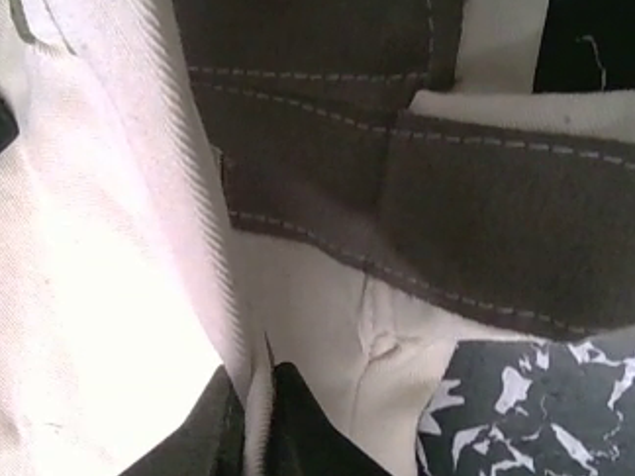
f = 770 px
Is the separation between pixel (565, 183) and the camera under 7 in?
Yes.
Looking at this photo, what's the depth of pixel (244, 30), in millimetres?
184
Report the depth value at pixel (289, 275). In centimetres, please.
20
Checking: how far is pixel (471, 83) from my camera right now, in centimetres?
16
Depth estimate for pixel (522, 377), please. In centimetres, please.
19
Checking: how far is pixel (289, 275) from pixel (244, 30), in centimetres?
6
